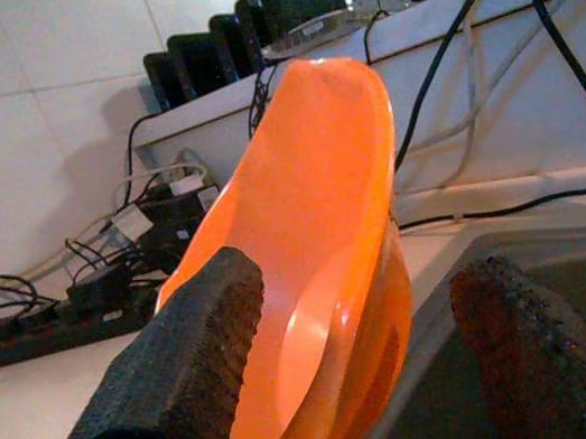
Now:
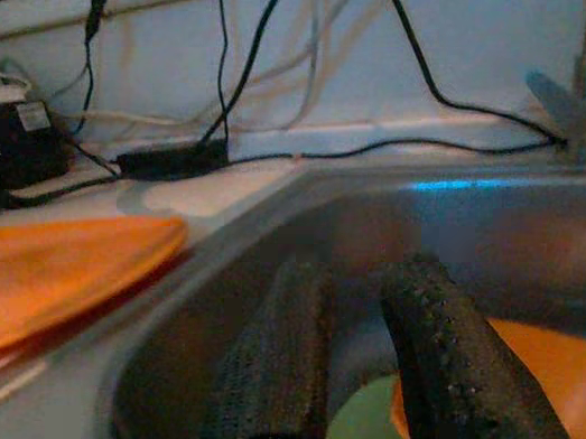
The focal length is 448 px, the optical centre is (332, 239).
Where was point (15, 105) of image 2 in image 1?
[196, 192]
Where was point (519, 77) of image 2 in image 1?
out of view
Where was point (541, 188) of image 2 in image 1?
out of view
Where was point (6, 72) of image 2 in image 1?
[185, 161]
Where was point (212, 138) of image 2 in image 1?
hidden
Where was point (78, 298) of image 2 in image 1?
hidden
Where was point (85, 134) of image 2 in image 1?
hidden
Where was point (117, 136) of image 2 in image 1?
hidden
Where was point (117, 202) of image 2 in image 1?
hidden
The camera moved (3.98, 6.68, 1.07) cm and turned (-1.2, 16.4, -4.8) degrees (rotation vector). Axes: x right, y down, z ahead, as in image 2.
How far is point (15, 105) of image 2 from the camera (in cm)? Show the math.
In image 1: (196, 192)
Lens distortion: small
With the camera's turn undone = (196, 192) rotated by (1.2, -16.4, 4.8) degrees = (43, 156)
Shift in y = 156 - 105 = 51 px
Pixels from centre = 156 - 239 = -83 px
Depth = (focal length * move down - pixels from centre * move ahead) / shift = (448 * 6.68 - (-83) * 1.07) / 51 = (2992.64 - (-88.81)) / 51 = 3081.45 / 51 = 60.4 cm
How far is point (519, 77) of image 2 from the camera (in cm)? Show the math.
In image 1: out of view, so can't triangulate
Estimated depth ≈ 44.0 cm
